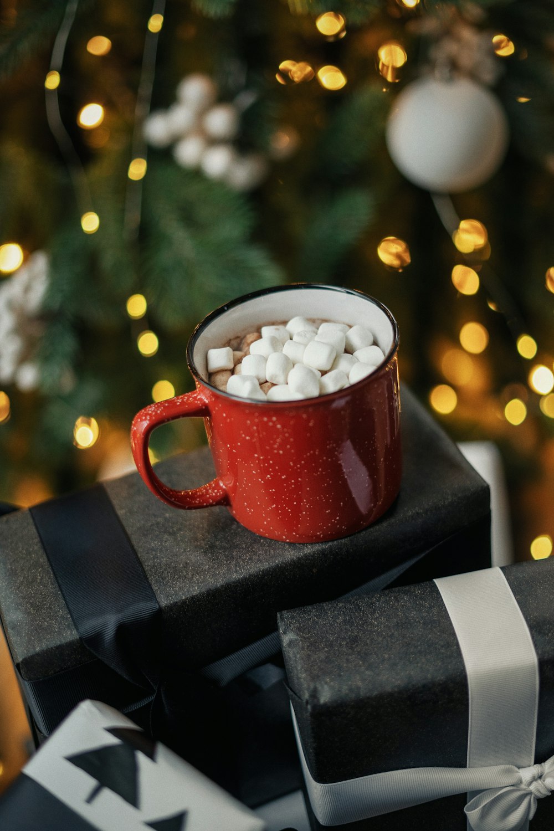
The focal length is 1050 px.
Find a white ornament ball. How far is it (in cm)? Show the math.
Location: (447, 134)
Edge pixels: (387, 124), (507, 145)
Size in pixels = √((507 − 387)² + (145 − 124)²) = 122 px
Physical size ≈ 6.5 cm
Depth = focal length × physical size ÷ size in pixels = 1050 × 6.5 ÷ 122 = 55.9 cm
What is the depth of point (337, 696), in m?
0.378
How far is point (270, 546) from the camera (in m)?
0.432
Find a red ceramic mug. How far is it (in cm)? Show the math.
Location: (291, 438)
Edge pixels: (246, 525), (353, 291)
Size in pixels = √((353 − 246)² + (525 − 291)²) = 257 px
Physical size ≈ 10.1 cm
Depth = focal length × physical size ÷ size in pixels = 1050 × 10.1 ÷ 257 = 41.3 cm
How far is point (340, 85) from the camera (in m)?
0.628
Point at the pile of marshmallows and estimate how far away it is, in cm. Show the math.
Location: (294, 360)
Edge pixels: (209, 372), (380, 349)
Size in pixels = √((380 − 209)² + (372 − 349)²) = 173 px
Physical size ≈ 6.7 cm
Depth = focal length × physical size ÷ size in pixels = 1050 × 6.7 ÷ 173 = 40.7 cm
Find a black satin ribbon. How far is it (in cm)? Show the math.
Location: (103, 584)
Edge pixels: (65, 496), (153, 692)
Size in pixels = √((153 − 65)² + (692 − 496)²) = 215 px
Physical size ≈ 8.6 cm
Depth = focal length × physical size ÷ size in pixels = 1050 × 8.6 ÷ 215 = 42.0 cm
